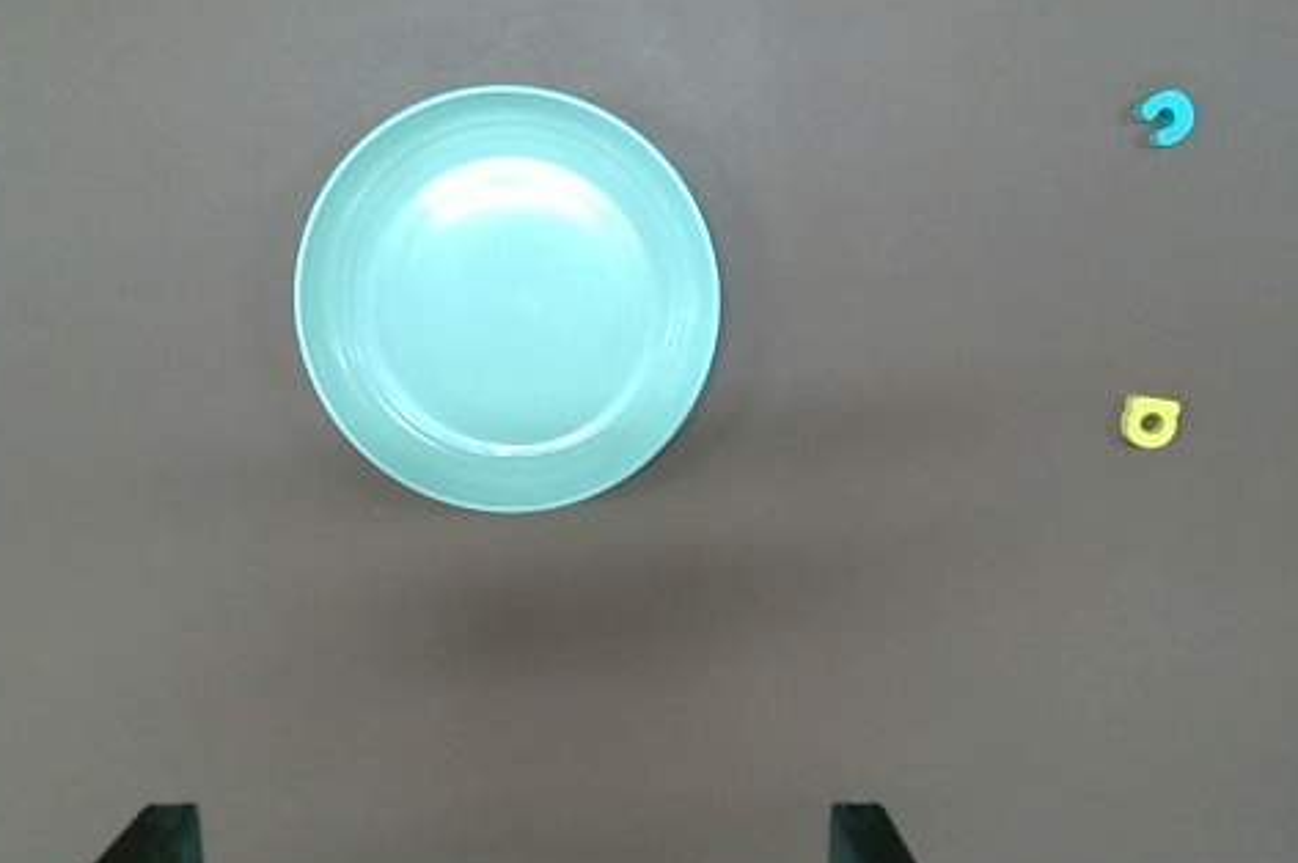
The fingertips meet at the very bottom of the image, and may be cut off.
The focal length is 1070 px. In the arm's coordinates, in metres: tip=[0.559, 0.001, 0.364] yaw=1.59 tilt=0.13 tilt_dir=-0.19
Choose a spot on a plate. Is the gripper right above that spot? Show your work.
Plate: pixel (507, 267)
Where the gripper would land: (584, 391)
Offset right in the image ≈ -0.036 m
Offset up in the image ≈ 0.061 m
Image right, in the arm's axes = (cos(yaw), sin(yaw)) = (cos(1.59), sin(1.59)) = (-0.019, 1.000)
Image up, in the arm's axes = (-sin(yaw), cos(yaw)) = (-1.000, -0.019)
Move = offset right × image right + offset up × image up = -0.036 × (-0.019, 1.000) + 0.061 × (-1.000, -0.019) = (-0.060, -0.037) m
New position = tip + move = (0.559, 0.001) + (-0.060, -0.037) = (0.499, -0.036) m
Distance to move = √((-0.060)² + (-0.037)²) = 0.070 m
Lined up (within 0.02 m)? 0.070 ≥ 0.02, so no
